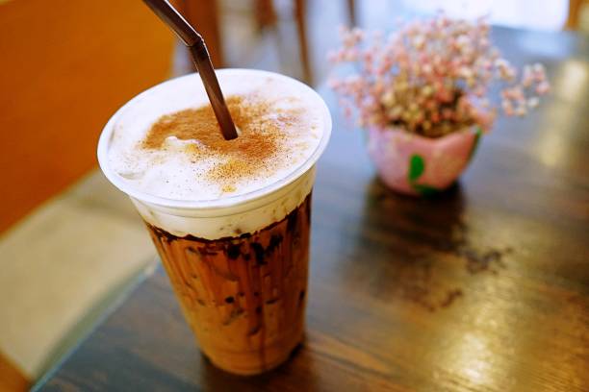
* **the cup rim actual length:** 9.5 centimeters
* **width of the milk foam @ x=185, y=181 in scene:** 9.7 centimeters
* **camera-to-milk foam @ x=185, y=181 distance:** 32.0 centimeters
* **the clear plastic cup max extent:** 13.8 centimeters
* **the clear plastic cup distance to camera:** 32.9 centimeters
